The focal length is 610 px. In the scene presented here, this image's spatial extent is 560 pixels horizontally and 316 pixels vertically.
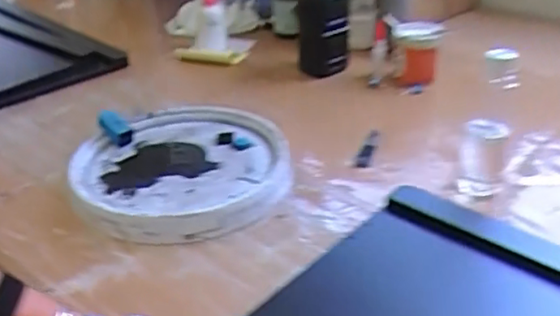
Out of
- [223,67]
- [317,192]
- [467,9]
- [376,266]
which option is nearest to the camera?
[376,266]

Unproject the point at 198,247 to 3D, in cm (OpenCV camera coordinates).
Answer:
(-9.9, 10.8, 74.3)

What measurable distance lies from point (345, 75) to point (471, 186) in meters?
0.42

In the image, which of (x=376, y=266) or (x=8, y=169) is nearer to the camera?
(x=376, y=266)

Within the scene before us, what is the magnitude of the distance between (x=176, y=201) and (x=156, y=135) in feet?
0.63

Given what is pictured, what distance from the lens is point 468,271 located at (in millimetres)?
688

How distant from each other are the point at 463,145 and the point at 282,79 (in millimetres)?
434

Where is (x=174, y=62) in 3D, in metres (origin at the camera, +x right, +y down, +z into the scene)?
(-0.239, -0.216, 1.382)

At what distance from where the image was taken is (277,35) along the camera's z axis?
1.39 meters

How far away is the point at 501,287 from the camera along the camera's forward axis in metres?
0.67

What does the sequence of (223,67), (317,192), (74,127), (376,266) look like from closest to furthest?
1. (376,266)
2. (317,192)
3. (74,127)
4. (223,67)

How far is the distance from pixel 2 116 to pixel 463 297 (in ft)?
2.79

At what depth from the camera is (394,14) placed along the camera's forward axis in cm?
118.8

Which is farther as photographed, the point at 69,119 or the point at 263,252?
the point at 69,119

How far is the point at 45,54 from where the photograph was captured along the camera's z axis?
4.316 feet

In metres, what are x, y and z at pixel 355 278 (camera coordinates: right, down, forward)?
(0.086, 0.138, 0.706)

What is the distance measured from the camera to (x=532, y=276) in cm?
66.4

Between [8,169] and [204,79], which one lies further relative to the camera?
[204,79]

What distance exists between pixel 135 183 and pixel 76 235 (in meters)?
0.10

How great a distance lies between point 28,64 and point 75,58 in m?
0.11

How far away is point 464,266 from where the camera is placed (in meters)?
0.69

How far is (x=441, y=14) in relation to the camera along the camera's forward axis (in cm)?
139.7

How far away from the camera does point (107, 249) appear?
74.4cm
